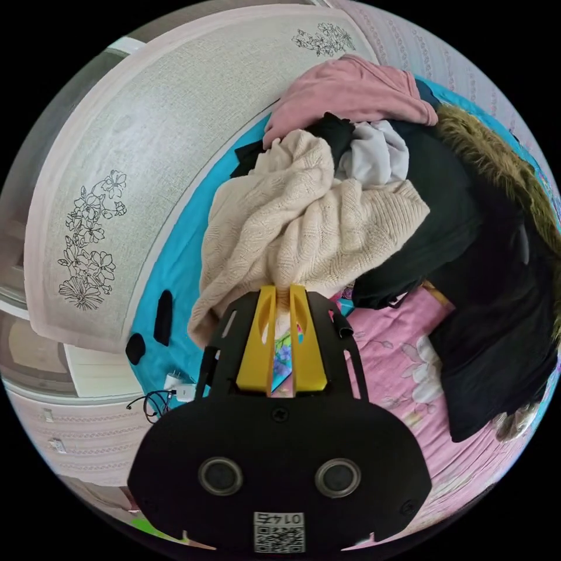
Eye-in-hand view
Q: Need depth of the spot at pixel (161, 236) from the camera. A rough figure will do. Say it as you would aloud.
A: Thirty-five centimetres.
